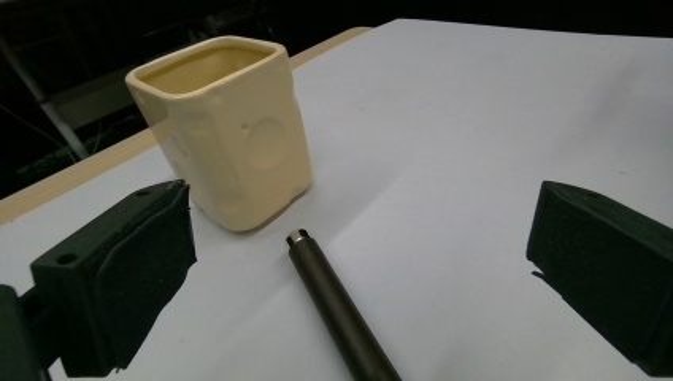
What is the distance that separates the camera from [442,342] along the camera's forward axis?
0.173 m

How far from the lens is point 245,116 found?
0.657 feet

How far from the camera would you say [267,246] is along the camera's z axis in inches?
9.31

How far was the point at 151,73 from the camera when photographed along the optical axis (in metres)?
0.223

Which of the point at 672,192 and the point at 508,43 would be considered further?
the point at 508,43

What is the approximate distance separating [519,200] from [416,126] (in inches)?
4.88

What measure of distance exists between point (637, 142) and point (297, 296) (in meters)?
0.286

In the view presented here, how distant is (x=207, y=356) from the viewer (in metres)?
0.183

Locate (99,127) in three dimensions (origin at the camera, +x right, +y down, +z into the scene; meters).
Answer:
(-1.200, -0.319, 1.727)

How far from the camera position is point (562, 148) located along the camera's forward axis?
10.86 inches

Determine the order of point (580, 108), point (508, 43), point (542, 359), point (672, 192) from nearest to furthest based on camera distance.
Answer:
point (542, 359)
point (672, 192)
point (580, 108)
point (508, 43)

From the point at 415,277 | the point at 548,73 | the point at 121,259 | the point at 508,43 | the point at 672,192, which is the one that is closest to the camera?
the point at 121,259

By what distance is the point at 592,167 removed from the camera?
255mm

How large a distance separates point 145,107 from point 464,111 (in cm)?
27.5

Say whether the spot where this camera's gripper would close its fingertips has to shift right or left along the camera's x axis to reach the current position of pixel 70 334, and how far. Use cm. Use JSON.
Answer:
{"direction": "left", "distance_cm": 5.7}

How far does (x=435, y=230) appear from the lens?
0.228 meters

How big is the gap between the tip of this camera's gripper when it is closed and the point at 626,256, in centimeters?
6.6

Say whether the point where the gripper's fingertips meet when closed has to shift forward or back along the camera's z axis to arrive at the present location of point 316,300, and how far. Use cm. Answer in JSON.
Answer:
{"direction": "forward", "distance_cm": 7.2}

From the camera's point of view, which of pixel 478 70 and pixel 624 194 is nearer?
pixel 624 194

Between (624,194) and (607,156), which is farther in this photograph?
(607,156)

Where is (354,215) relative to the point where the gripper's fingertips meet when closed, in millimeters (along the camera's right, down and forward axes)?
(3, 16, 137)

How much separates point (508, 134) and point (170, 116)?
0.266m

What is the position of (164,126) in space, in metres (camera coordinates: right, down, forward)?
(-0.102, -0.038, 0.204)

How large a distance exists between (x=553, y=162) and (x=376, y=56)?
0.954 ft

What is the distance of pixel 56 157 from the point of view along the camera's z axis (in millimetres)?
1612

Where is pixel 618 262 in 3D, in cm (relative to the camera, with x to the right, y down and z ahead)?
(5.4, 1.4, 6.6)

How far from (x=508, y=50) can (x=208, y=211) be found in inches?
16.23
